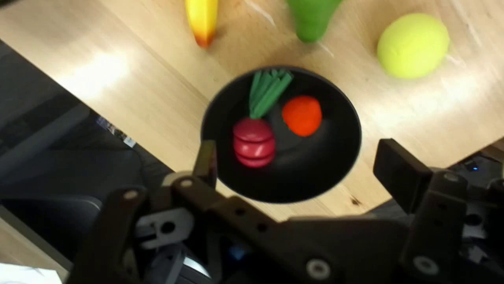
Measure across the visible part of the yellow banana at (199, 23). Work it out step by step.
Actual size ≈ 2.6 cm
Endpoints: (189, 23), (215, 23)
Size in pixels = 215 − 189 = 26 px
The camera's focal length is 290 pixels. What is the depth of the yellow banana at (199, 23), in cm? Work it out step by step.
Distance = focal length × actual size ÷ size in pixels = 290 × 2.6 ÷ 26 = 29.0 cm
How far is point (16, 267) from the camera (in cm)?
89.7
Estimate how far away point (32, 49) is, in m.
0.35
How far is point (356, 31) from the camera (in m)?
0.31
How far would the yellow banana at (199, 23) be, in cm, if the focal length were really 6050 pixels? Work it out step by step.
Distance = focal length × actual size ÷ size in pixels = 6050 × 2.6 ÷ 26 = 605.0 cm
